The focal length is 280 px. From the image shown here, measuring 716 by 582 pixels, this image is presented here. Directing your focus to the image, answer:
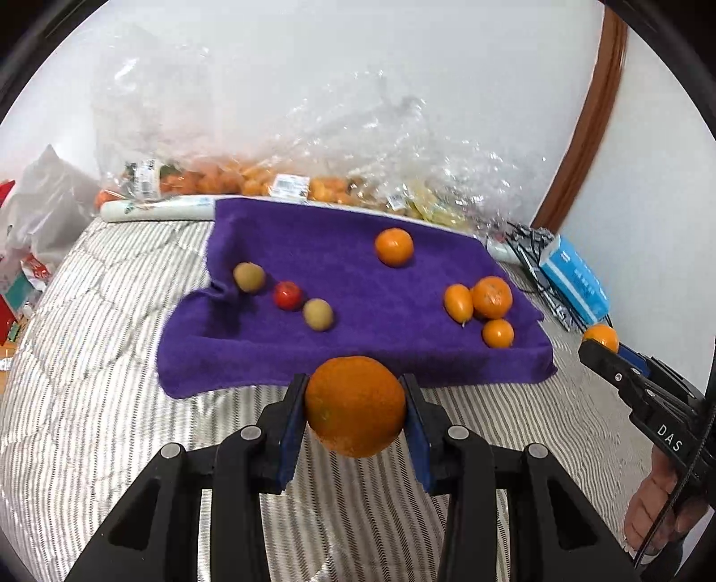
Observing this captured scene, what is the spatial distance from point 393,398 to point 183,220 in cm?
34.7

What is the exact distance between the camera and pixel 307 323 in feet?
0.748

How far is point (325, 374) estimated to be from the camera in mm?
100

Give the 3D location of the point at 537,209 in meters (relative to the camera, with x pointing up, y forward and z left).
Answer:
(0.276, 0.592, -0.502)

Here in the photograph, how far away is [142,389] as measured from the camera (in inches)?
5.98

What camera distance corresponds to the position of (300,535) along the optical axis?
120mm

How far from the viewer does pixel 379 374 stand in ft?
0.321

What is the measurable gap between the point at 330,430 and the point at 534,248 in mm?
516

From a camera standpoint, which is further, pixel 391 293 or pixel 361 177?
pixel 361 177

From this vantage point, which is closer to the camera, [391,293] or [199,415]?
[199,415]

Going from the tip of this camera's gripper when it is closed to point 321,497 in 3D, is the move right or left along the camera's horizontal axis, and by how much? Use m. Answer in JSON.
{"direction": "left", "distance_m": 0.019}

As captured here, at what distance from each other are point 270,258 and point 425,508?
0.263 m

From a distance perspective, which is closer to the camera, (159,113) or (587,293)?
(159,113)

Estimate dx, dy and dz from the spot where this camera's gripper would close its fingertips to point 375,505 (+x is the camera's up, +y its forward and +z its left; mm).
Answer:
(-90, 13, -14)

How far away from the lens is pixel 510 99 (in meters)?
0.363

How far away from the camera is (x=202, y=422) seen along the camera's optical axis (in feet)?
0.504

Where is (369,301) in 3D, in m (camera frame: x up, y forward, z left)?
(0.009, 0.266, -0.015)

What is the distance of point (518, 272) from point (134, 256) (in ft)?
1.891

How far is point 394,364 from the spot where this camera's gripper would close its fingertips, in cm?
6.5

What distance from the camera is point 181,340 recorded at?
151mm

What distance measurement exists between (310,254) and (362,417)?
0.762ft

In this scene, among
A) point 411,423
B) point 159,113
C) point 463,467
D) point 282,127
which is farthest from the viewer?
point 282,127

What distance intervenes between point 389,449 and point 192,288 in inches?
8.64

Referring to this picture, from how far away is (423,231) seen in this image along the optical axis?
34.8cm

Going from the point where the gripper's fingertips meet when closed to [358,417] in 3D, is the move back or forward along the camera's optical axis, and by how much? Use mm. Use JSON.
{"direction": "back", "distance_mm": 42}

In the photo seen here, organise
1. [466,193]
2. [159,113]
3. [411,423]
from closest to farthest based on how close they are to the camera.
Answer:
[411,423] < [159,113] < [466,193]

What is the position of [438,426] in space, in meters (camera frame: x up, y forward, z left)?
(-0.037, 0.079, -0.027)
